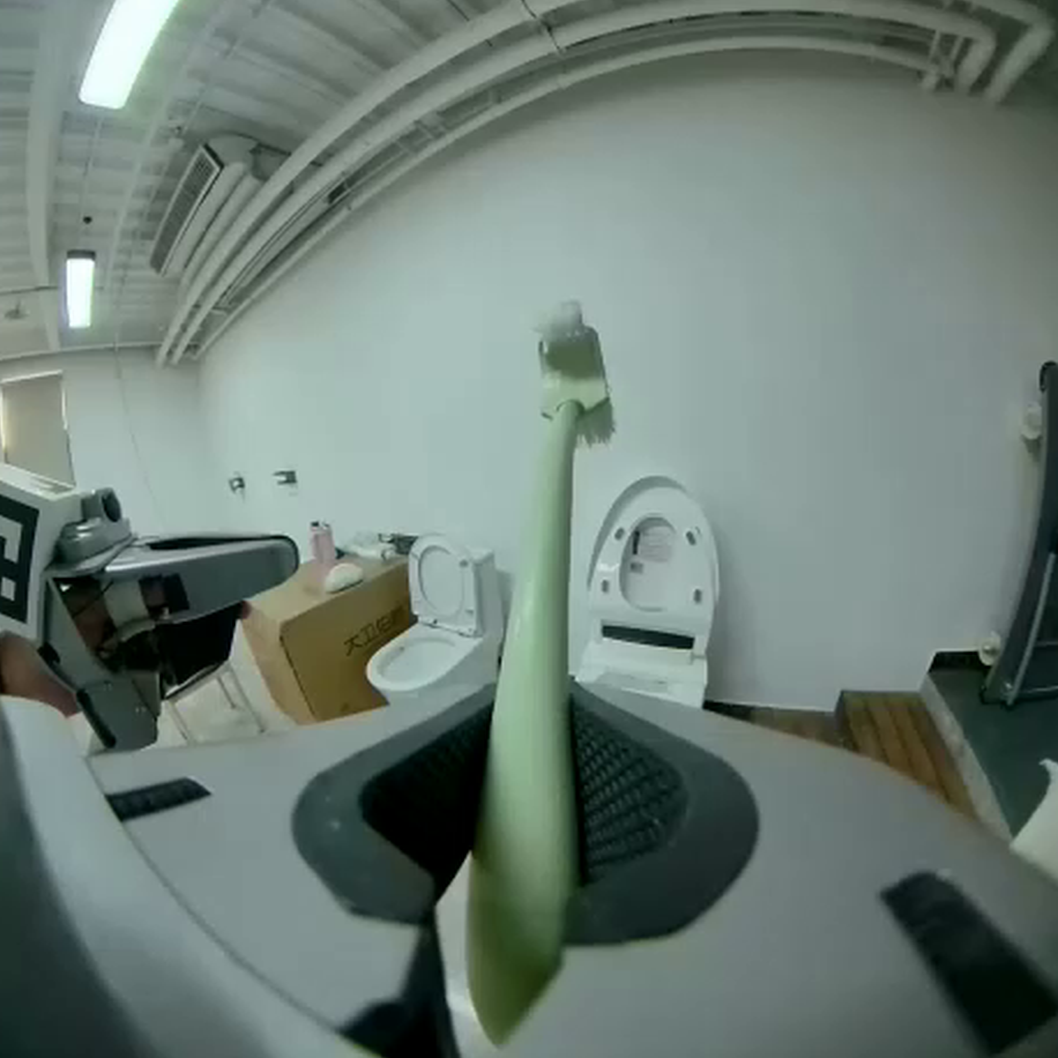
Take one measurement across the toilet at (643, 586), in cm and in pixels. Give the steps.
True size ≈ 42.0 cm
Opposite edges: (586, 579), (717, 596)
Size in pixels = √((717 - 586)² + (596 - 579)²) = 132 px
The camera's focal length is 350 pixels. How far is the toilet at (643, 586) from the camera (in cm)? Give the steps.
Depth = focal length × true size / size in pixels = 350 × 42.0 / 132 = 111.4 cm
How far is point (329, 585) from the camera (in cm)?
129.2
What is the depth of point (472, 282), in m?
1.330
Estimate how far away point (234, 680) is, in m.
1.528
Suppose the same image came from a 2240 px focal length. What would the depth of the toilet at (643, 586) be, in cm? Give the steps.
Depth = focal length × true size / size in pixels = 2240 × 42.0 / 132 = 712.7 cm
